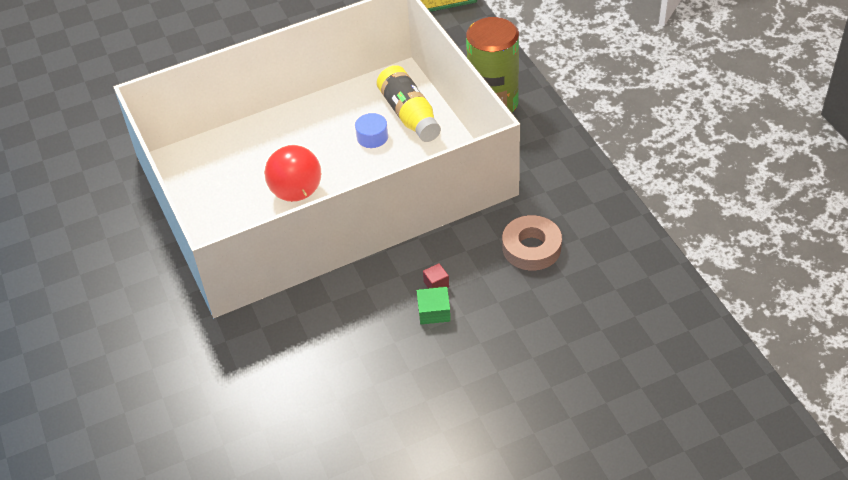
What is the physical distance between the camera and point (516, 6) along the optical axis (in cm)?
296.4

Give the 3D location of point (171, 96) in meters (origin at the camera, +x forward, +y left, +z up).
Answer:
(1.488, 0.318, 0.181)

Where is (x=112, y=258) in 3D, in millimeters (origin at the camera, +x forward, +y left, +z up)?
(1420, 375, -22)

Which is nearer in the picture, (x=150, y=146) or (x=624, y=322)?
(x=624, y=322)

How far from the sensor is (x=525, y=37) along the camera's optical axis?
113.54 inches

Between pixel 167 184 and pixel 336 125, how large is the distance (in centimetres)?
23.1

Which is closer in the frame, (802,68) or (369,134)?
(369,134)

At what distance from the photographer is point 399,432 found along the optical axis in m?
1.240

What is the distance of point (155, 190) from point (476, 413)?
0.497 meters

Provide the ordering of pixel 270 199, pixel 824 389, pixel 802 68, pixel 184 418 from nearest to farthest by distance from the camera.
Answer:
pixel 184 418
pixel 270 199
pixel 824 389
pixel 802 68

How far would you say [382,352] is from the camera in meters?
1.309

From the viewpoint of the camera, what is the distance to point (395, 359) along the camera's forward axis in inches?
51.24

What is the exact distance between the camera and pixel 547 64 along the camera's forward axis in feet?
9.235

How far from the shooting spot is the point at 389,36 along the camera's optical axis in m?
1.584

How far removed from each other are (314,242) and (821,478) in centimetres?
59.5

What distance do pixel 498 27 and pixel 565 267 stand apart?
12.70 inches

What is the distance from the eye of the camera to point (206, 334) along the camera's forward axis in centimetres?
133.8

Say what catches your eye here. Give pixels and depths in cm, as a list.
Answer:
- cylinder (371, 130): 150.2 cm
- block (435, 277): 134.6 cm
